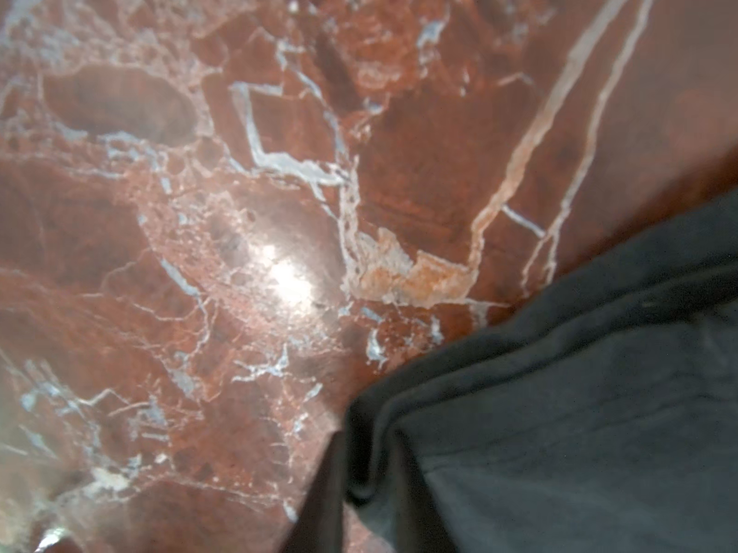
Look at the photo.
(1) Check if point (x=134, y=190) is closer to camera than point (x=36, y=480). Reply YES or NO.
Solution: YES
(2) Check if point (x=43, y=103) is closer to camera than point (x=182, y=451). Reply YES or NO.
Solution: YES
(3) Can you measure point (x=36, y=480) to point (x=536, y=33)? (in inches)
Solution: 8.5
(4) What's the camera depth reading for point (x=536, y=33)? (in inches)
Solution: 2.6
